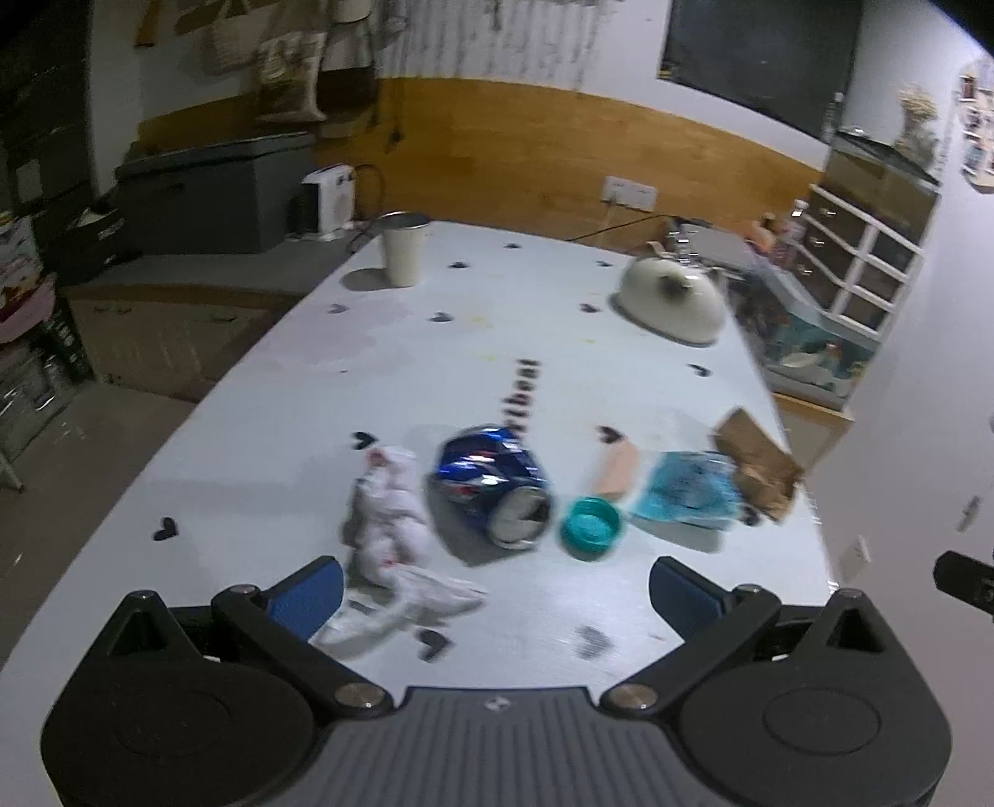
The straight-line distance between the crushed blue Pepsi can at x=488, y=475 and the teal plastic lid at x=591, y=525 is 10.2 cm.
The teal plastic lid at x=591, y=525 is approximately 4.7 cm in width.
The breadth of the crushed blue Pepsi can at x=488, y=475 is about 7.4 cm.
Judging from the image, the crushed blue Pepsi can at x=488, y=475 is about 10.6 cm long.
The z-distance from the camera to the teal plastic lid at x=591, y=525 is 38.6 cm.
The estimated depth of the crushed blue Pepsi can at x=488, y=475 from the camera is 35.8 cm.
